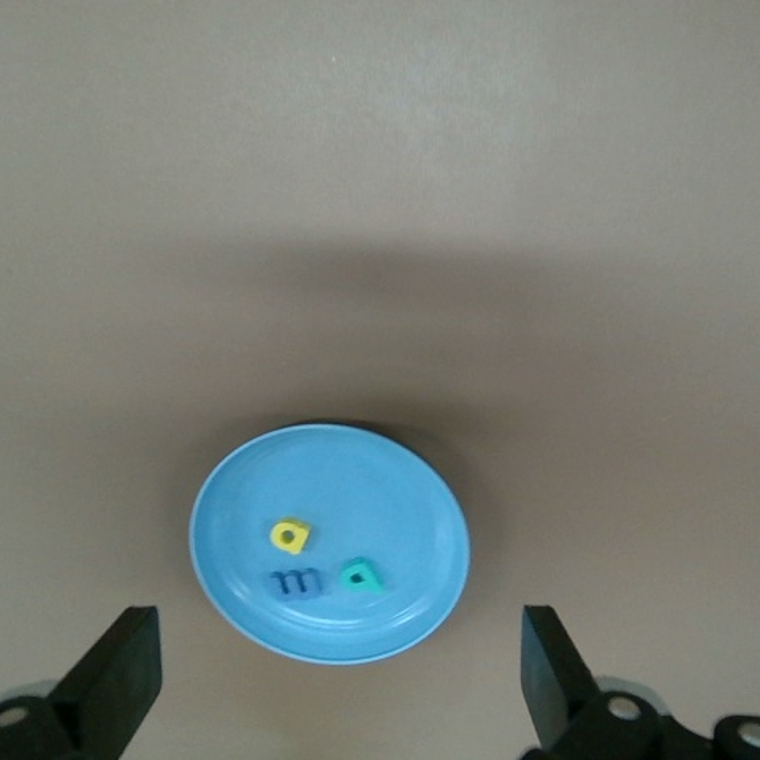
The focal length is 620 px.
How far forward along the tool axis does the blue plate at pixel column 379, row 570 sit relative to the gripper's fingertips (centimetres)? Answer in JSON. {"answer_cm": 28}
